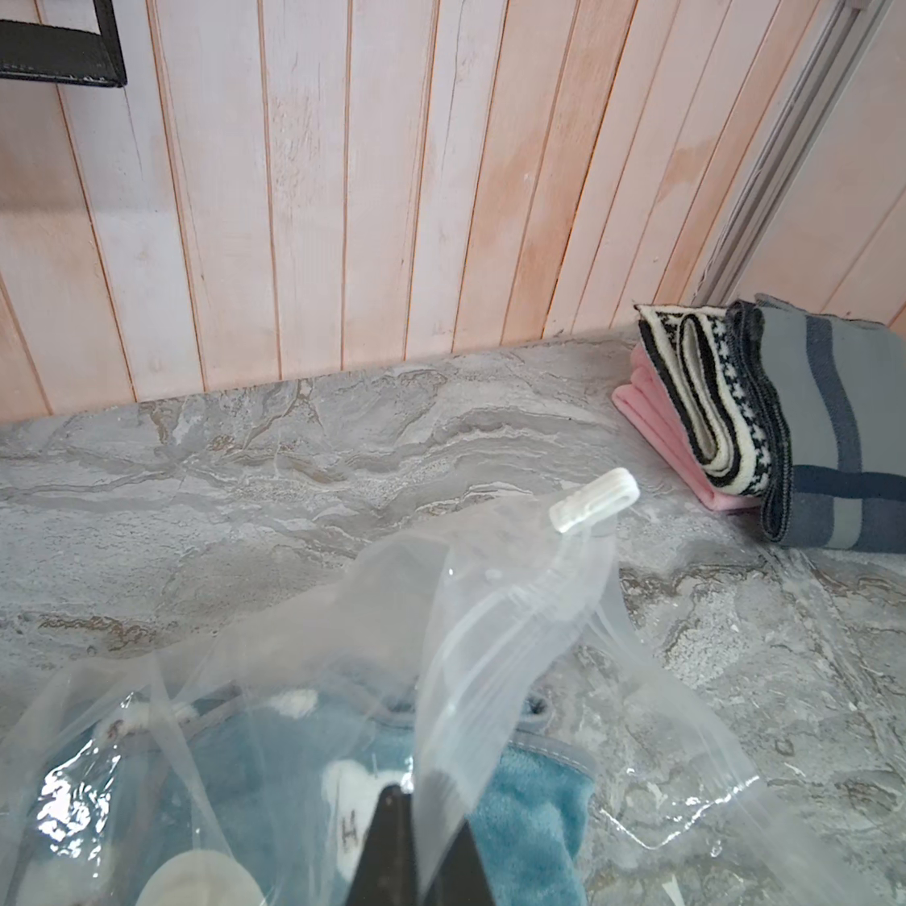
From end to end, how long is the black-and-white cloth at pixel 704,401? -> 0.178 m.
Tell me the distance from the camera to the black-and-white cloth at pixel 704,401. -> I'd estimate 0.465 m.
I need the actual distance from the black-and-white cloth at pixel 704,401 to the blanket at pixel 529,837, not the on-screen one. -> Roughly 0.362 m in a straight line.
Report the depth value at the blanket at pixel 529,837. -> I'd estimate 0.259 m.
